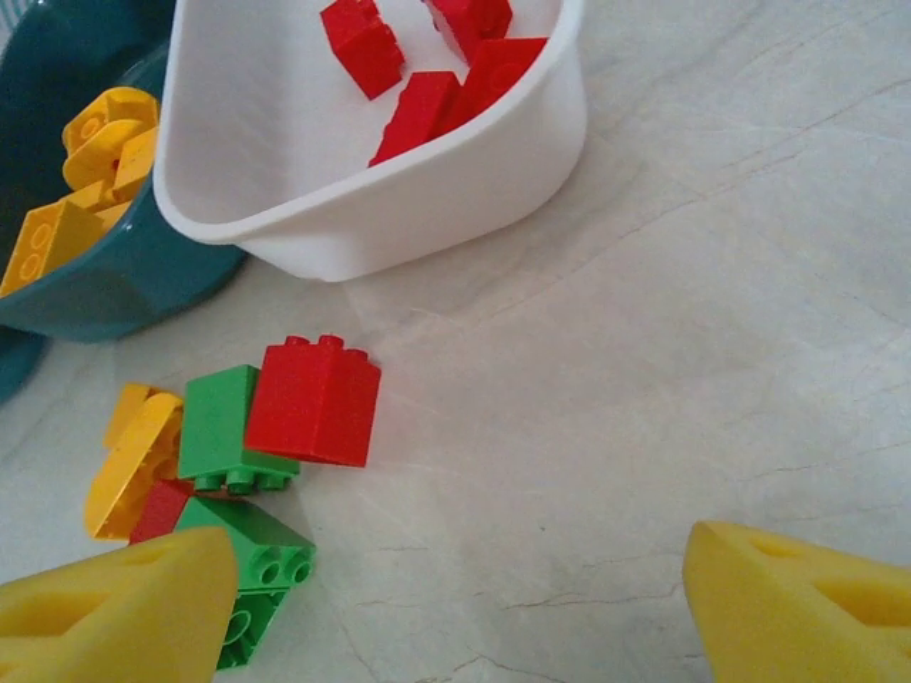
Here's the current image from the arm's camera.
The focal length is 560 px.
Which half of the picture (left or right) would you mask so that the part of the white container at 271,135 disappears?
left

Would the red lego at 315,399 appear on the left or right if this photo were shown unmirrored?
left

